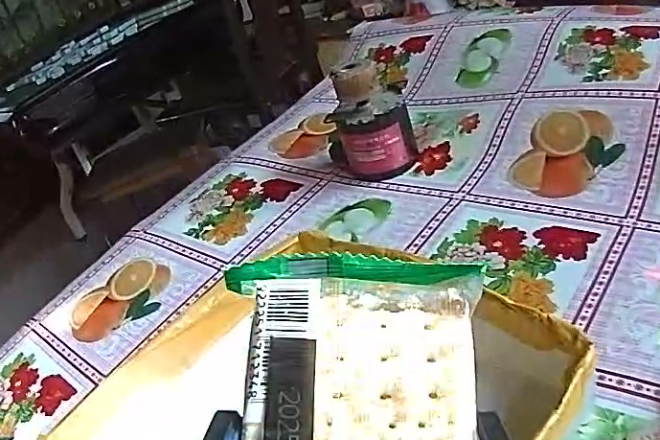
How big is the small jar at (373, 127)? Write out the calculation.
Physical span ~ 8.9 cm
Endpoints: (370, 62), (376, 179)
Span in pixels = sqrt((376 - 370)**2 + (179 - 62)**2) = 117 px
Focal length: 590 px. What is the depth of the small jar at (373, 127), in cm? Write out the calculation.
Depth = focal length * physical span / span in pixels = 590 * 8.9 / 117 = 44.9 cm
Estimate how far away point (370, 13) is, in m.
2.363
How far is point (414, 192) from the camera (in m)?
0.426
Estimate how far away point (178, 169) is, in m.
1.524
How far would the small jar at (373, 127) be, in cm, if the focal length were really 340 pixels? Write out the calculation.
Depth = focal length * physical span / span in pixels = 340 * 8.9 / 117 = 25.9 cm
